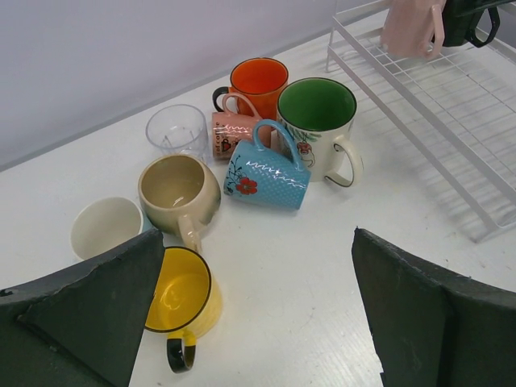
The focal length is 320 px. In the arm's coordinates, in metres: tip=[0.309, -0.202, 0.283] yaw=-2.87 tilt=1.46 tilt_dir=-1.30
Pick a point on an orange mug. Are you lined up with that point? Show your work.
Orange mug: at (260, 78)
Where the gripper would land if lowered straight down: (270, 336)
Offset right in the picture ≈ -0.009 m
Offset up in the picture ≈ 0.386 m
Picture right, in the arm's axes = (cos(yaw), sin(yaw)) = (cos(-2.87), sin(-2.87)) = (-0.963, -0.268)
Picture up, in the arm's axes = (-sin(yaw), cos(yaw)) = (0.268, -0.963)
Move = offset right * picture right + offset up * picture up = -0.009 * (-0.963, -0.268) + 0.386 * (0.268, -0.963) = (0.112, -0.369) m
Target = tip + move = (0.309, -0.202) + (0.112, -0.369) = (0.421, -0.571) m
Length of the move = sqrt(0.112^2 + (-0.369)^2) = 0.386 m
Lined up (within 0.02 m)? 0.386 >= 0.02, so no
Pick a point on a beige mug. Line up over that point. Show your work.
Beige mug: at (178, 189)
Where the gripper would land if lowered straight down: (270, 336)
Offset right in the picture ≈ -0.121 m
Offset up in the picture ≈ 0.179 m
Picture right, in the arm's axes = (cos(yaw), sin(yaw)) = (cos(-2.87), sin(-2.87)) = (-0.963, -0.268)
Picture up, in the arm's axes = (-sin(yaw), cos(yaw)) = (0.268, -0.963)
Move = offset right * picture right + offset up * picture up = -0.121 * (-0.963, -0.268) + 0.179 * (0.268, -0.963) = (0.164, -0.140) m
Target = tip + move = (0.309, -0.202) + (0.164, -0.140) = (0.473, -0.342) m
Length of the move = sqrt(0.164^2 + (-0.140)^2) = 0.216 m
Already lined up (within 0.02 m)? 0.216 >= 0.02, so no
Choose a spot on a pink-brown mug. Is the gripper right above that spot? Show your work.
Pink-brown mug: at (231, 126)
Where the gripper would land if lowered straight down: (270, 336)
Offset right in the picture ≈ -0.051 m
Offset up in the picture ≈ 0.269 m
Picture right, in the arm's axes = (cos(yaw), sin(yaw)) = (cos(-2.87), sin(-2.87)) = (-0.963, -0.268)
Picture up, in the arm's axes = (-sin(yaw), cos(yaw)) = (0.268, -0.963)
Move = offset right * picture right + offset up * picture up = -0.051 * (-0.963, -0.268) + 0.269 * (0.268, -0.963) = (0.121, -0.245) m
Target = tip + move = (0.309, -0.202) + (0.121, -0.245) = (0.430, -0.447) m
Length of the move = sqrt(0.121^2 + (-0.245)^2) = 0.273 m
Lined up (within 0.02 m)? 0.273 >= 0.02, so no
